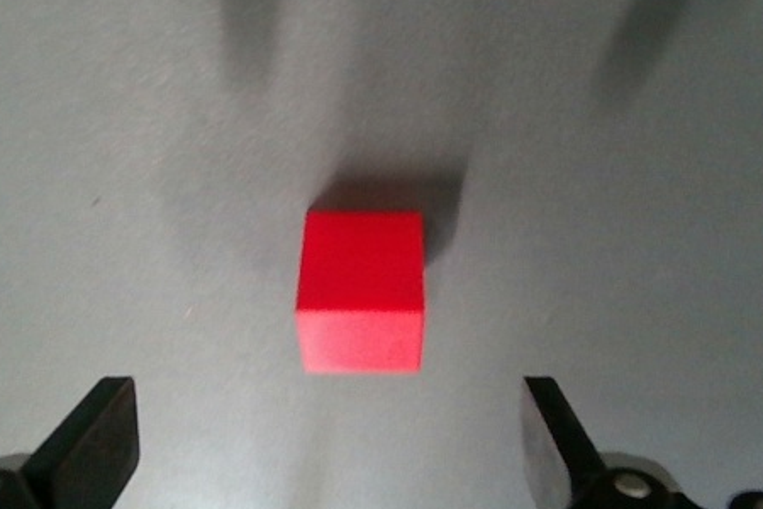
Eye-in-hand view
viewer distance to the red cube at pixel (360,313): 17 cm
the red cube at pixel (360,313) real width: 3 cm
